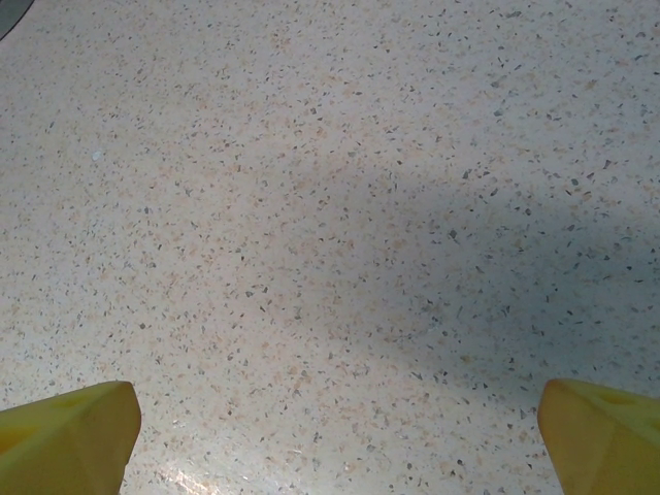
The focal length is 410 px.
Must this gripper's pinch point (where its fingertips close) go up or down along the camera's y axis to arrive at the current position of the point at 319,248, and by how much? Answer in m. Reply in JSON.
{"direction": "up", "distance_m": 0.037}

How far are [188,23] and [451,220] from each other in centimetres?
24.8

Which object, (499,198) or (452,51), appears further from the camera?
(452,51)

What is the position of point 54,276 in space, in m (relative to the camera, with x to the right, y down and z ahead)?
(-0.186, 0.017, 0.268)

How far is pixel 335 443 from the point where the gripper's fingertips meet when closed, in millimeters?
106

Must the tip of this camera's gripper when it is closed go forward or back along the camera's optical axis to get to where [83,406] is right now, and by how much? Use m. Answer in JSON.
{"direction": "back", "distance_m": 0.017}

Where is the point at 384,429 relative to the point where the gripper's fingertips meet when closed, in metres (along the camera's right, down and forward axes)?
(0.022, 0.045, 0.087)

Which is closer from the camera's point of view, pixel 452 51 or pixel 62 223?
pixel 452 51

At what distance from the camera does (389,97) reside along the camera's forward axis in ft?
0.742

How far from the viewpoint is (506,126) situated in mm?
201

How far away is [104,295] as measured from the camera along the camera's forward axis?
250 millimetres

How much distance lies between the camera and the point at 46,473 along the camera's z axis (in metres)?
0.066

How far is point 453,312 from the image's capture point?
184 mm

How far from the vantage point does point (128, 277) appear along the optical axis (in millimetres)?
248

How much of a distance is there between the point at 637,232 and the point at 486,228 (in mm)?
61

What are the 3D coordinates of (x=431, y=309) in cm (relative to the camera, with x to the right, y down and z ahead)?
(4.6, 2.7, 18.8)

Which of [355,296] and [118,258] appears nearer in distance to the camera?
[355,296]

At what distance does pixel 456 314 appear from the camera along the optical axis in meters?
0.184

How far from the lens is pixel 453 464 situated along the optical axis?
0.168 m

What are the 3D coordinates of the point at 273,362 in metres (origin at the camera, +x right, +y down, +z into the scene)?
(-0.029, 0.056, 0.204)

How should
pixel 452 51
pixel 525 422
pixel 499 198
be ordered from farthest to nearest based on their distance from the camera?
pixel 452 51 → pixel 499 198 → pixel 525 422

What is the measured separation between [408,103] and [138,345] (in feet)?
0.675

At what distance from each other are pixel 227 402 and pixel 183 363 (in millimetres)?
35

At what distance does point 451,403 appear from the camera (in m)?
0.174

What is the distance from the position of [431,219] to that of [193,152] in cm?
15.9

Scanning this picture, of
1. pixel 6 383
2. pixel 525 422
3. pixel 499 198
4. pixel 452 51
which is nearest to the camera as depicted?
pixel 525 422

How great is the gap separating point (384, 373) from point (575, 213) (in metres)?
0.113
